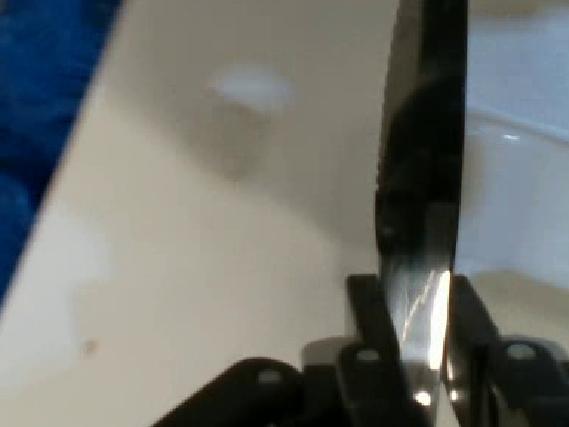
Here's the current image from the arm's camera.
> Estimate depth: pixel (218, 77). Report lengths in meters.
0.219
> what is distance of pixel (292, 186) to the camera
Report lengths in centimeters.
22.2
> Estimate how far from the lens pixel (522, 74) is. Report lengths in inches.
8.2
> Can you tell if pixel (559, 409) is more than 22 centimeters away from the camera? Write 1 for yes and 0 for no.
0
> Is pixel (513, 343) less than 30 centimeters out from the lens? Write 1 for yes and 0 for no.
1
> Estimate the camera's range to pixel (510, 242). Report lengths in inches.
8.2
